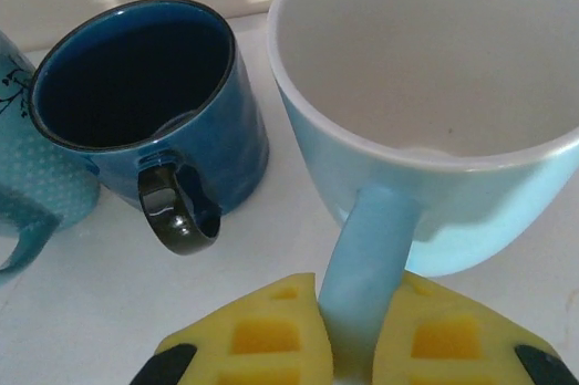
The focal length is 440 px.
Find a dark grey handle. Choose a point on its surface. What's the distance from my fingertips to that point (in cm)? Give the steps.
Where the fingertips would meet: pixel (352, 296), depth: about 9.4 cm
Dark grey handle: pixel (185, 229), depth: about 16.3 cm
Ahead = object depth - fingertip depth = 16.3 - 9.4 = 6.9 cm
Right of the fingertips: about -6.2 cm
Down from the fingertips: about 0.0 cm
Distance = sqrt(ahead^2 + right^2 + down^2) = sqrt(6.9^2 + (-6.2)^2 + 0.0^2) = 9.3 cm
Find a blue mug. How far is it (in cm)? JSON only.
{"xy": [44, 193], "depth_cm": 20.3}
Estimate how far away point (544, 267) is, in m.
0.209
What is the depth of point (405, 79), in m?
0.145
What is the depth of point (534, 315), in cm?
19.7
